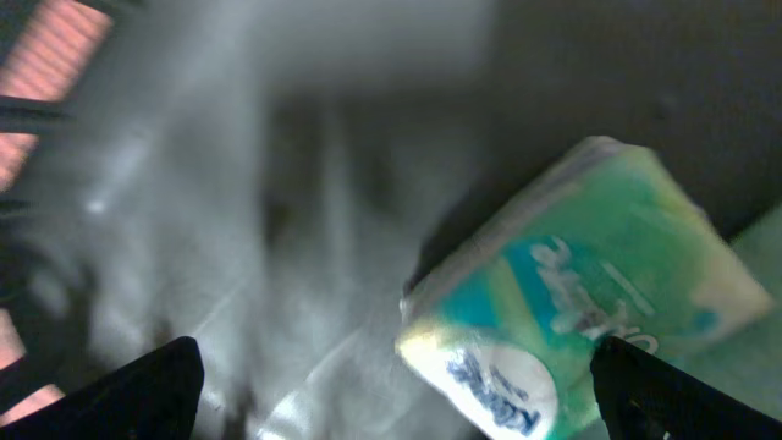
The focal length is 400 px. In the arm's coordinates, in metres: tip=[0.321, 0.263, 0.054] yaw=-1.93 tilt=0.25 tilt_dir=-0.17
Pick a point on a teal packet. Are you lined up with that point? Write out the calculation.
Teal packet: pixel (599, 260)
Spot straight below the gripper: (392, 338)
Error right in the picture: about 0.047 m
Error up in the picture: about 0.026 m
Picture right, in the arm's axes = (cos(yaw), sin(yaw)) = (cos(-1.93), sin(-1.93)) = (-0.352, -0.936)
Picture up, in the arm's axes = (-sin(yaw), cos(yaw)) = (0.936, -0.352)
Move = error right * picture right + error up * picture up = 0.047 * (-0.352, -0.936) + 0.026 * (0.936, -0.352) = (0.008, -0.053) m
Target = tip + move = (0.321, 0.263) + (0.008, -0.053) = (0.329, 0.210) m
Distance to move = sqrt(0.008^2 + (-0.053)^2) = 0.054 m
Lined up (within 0.02 m)? 0.054 >= 0.02, so no
